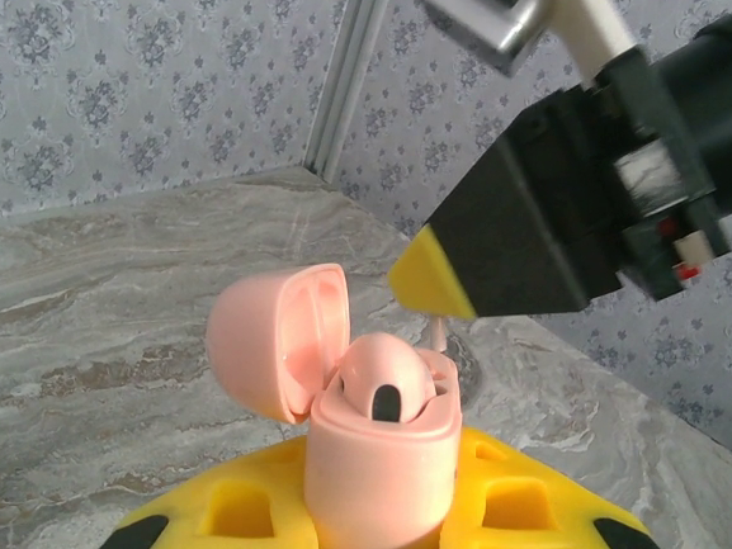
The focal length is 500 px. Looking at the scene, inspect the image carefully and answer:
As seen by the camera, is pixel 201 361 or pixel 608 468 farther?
pixel 608 468

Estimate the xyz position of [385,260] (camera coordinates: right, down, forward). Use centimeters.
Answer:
(2.4, -1.8, 63.3)

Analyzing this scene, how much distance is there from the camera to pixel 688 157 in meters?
0.122

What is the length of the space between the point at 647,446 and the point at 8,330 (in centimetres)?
59.3

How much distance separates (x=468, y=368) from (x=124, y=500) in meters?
0.336

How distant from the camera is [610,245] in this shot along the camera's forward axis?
0.447 ft

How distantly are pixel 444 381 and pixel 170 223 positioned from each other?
52.7 cm

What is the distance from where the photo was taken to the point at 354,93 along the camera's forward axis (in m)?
0.772

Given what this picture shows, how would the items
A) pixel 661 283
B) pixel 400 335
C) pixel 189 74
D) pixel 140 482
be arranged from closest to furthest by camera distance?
1. pixel 661 283
2. pixel 140 482
3. pixel 400 335
4. pixel 189 74

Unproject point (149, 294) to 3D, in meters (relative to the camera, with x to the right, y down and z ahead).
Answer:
(-0.197, 0.018, 0.449)

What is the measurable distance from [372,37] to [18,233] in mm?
529

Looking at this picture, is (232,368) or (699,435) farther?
(699,435)

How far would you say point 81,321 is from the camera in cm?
40.0

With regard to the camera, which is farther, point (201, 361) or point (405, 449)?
point (201, 361)

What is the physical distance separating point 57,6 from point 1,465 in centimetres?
37.2

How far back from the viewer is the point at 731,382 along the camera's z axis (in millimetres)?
588

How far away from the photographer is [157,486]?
317mm

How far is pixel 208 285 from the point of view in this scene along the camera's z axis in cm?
48.6

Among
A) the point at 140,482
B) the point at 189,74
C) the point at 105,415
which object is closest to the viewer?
the point at 140,482

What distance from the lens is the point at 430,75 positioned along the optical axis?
69.8cm

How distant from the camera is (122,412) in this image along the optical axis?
0.350 metres

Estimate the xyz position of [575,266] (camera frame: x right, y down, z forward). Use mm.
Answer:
(58, -2, 137)

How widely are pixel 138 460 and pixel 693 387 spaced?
627mm
